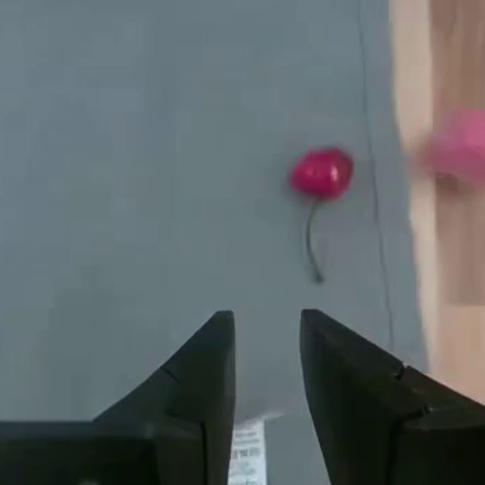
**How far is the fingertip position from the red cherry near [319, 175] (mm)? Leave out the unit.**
86

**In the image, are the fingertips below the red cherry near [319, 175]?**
yes

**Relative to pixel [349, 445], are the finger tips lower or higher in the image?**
higher

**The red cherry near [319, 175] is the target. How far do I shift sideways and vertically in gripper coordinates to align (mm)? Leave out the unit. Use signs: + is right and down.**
[26, -22]

